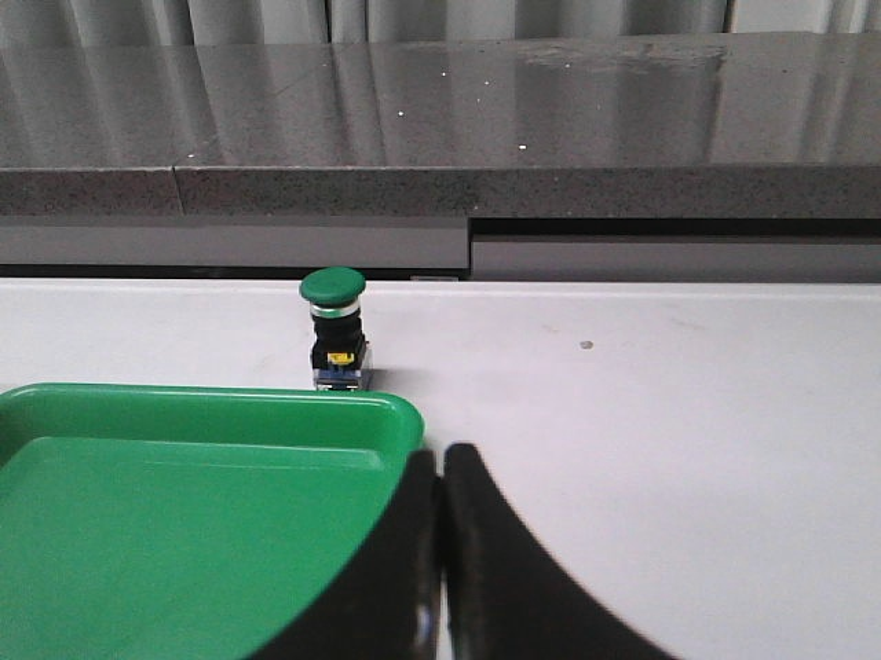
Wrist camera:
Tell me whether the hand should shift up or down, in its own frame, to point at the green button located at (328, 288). Move down.
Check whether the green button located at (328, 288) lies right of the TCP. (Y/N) N
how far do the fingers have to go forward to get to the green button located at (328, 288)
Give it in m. Looks like 0.269 metres.
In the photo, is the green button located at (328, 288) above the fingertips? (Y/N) Y.
